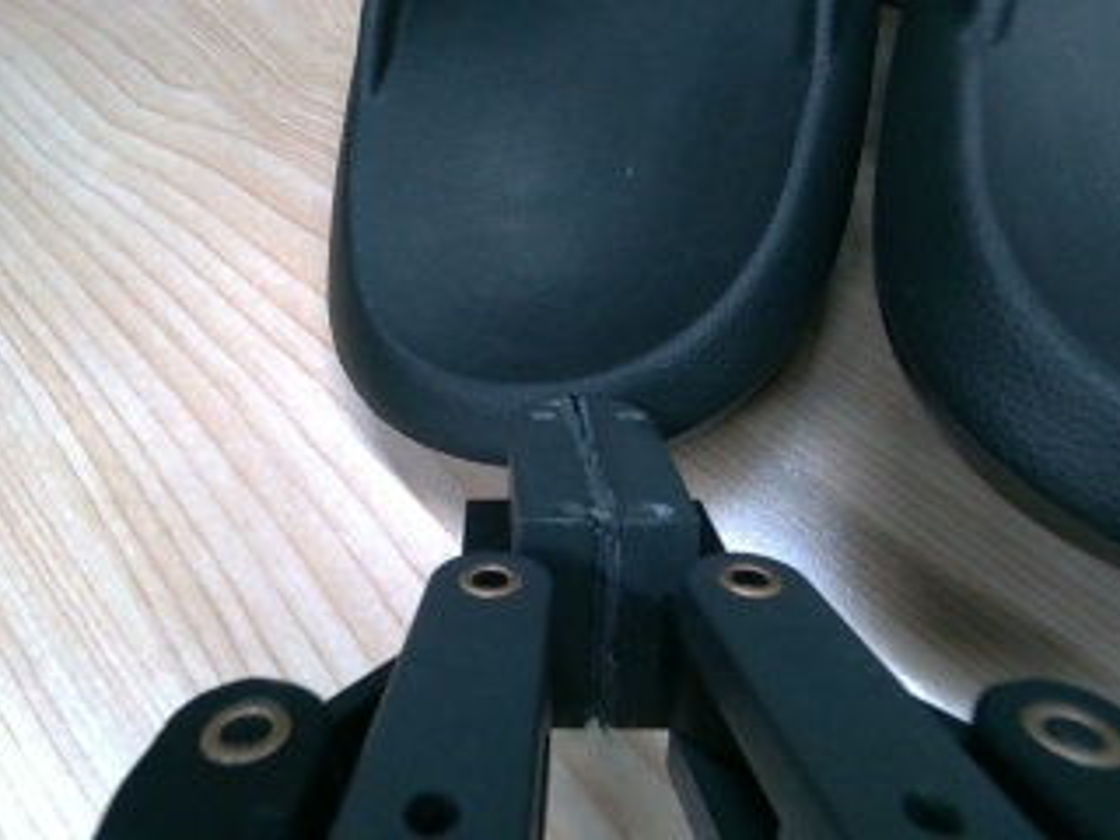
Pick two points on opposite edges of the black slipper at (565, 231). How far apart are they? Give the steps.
Real span ≈ 7.8 cm
Opposite edges: (334, 231), (841, 231)
Span in pixels = 841 - 334 = 507 px
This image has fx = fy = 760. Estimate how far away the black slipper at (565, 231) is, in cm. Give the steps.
Distance from the camera = focal length * real span / span in pixels = 760 * 7.8 / 507 = 11.7 cm
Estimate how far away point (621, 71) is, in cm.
12.5
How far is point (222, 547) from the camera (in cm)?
13.4
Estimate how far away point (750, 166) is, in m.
0.10
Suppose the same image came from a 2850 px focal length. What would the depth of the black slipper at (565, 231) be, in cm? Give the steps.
Distance from the camera = focal length * real span / span in pixels = 2850 * 7.8 / 507 = 43.8 cm
